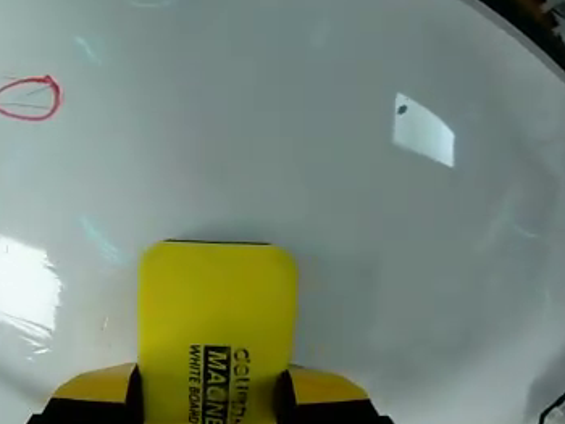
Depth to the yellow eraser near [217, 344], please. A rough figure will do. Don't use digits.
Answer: four inches
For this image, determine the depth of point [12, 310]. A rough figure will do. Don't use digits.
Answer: four inches
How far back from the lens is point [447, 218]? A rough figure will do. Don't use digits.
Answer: six inches
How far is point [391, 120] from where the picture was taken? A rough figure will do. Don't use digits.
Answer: six inches
